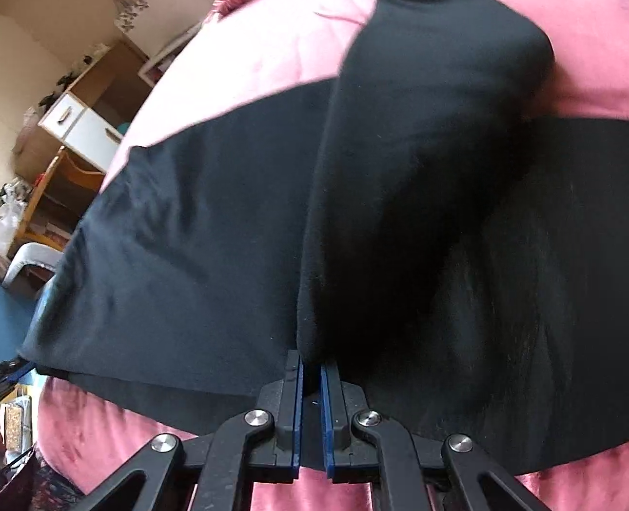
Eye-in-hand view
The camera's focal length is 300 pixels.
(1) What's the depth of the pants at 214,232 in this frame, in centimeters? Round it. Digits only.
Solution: 17
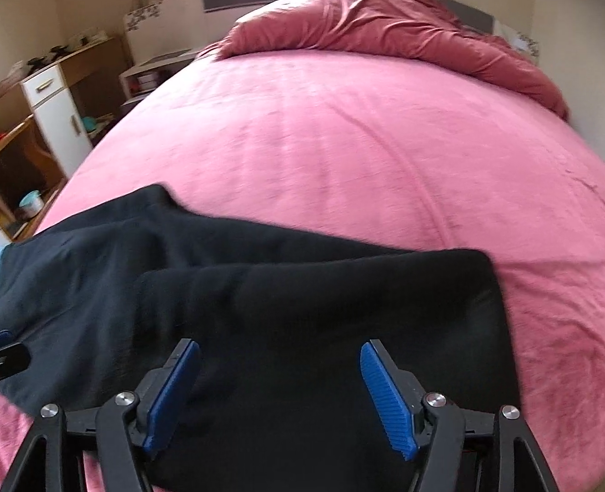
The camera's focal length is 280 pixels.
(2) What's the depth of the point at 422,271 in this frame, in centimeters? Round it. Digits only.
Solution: 16
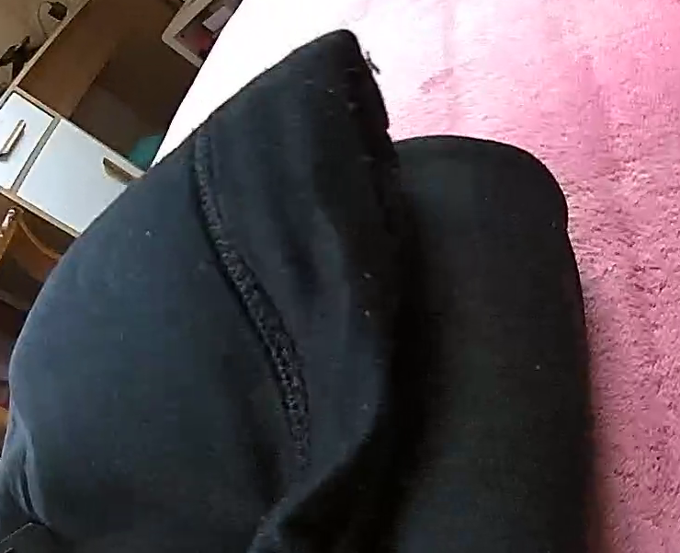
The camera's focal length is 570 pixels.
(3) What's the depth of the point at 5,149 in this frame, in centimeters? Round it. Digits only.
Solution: 119
